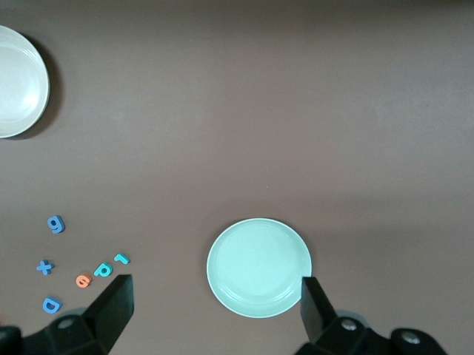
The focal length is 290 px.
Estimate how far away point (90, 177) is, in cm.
55.2
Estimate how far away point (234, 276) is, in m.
0.565
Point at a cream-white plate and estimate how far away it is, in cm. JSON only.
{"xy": [18, 81], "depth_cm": 52.6}
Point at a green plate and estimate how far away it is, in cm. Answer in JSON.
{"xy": [259, 267], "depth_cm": 56.2}
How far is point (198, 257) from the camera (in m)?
0.566
